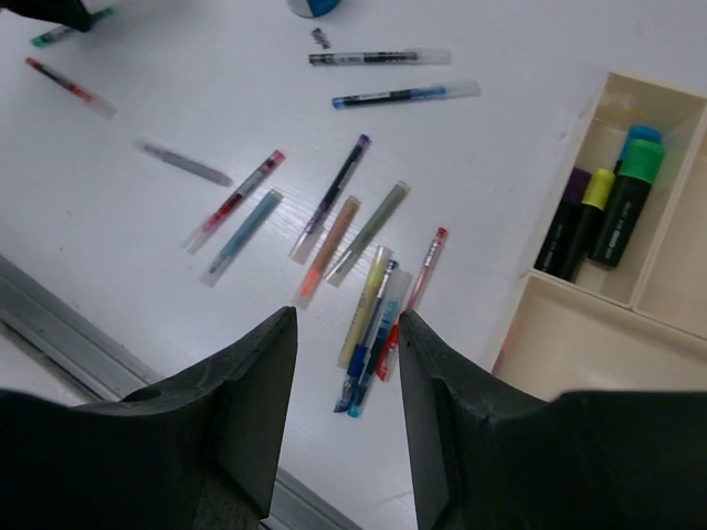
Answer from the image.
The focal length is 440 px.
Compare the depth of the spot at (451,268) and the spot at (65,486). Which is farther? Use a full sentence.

Given the spot at (451,268) and the spot at (65,486), the farther one from the lens is the spot at (451,268).

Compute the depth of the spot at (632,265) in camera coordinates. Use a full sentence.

Relative to the camera, the spot at (632,265) sits at a depth of 32.5 cm.

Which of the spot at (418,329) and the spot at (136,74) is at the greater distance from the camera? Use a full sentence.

Seen from the camera, of the spot at (418,329) and the spot at (136,74) the further one is the spot at (136,74).

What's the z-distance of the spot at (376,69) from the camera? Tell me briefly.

The spot at (376,69) sits 43.7 cm from the camera.

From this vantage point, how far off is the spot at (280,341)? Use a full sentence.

Relative to the camera, the spot at (280,341) sits at a depth of 12.1 cm.

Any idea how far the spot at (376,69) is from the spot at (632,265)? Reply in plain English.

Straight-line distance, the spot at (376,69) to the spot at (632,265): 29.7 cm.

